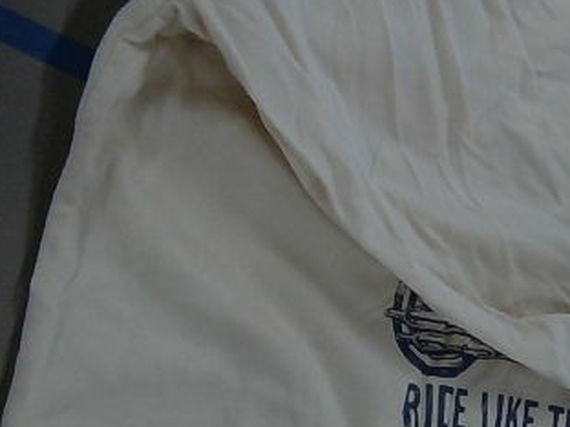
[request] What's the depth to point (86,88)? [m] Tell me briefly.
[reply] The distance between the lens and point (86,88) is 0.251 meters.
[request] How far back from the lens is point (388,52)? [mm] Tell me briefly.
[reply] The camera is separated from point (388,52) by 315 millimeters.
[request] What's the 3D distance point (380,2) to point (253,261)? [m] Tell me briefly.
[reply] The Euclidean distance from point (380,2) to point (253,261) measures 0.109 meters.
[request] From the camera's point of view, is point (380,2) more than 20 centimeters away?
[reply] Yep
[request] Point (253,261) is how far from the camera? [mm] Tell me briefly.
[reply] The depth of point (253,261) is 283 millimeters.
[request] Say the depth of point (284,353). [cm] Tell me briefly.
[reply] Point (284,353) sits 28.6 centimeters from the camera.
